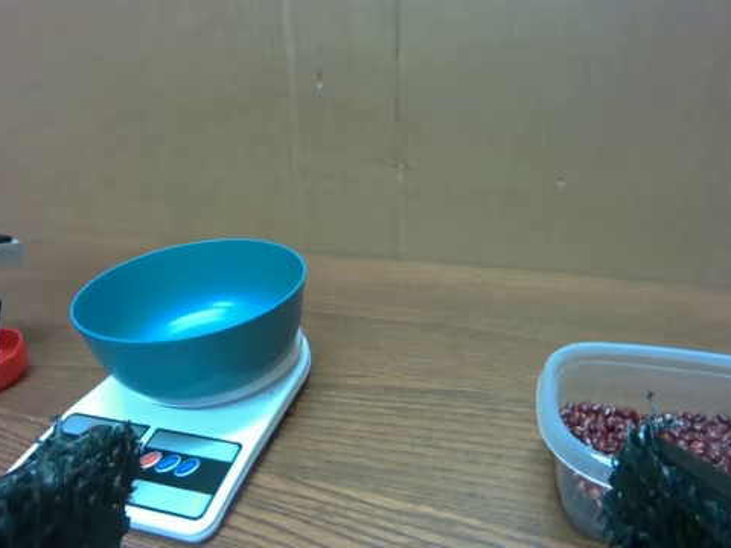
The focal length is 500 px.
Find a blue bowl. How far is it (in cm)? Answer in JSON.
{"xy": [186, 317], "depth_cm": 43.4}
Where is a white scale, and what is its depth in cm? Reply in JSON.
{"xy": [206, 442], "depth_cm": 33.0}
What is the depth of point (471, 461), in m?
0.336
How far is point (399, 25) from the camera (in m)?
0.544
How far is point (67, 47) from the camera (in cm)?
67.3
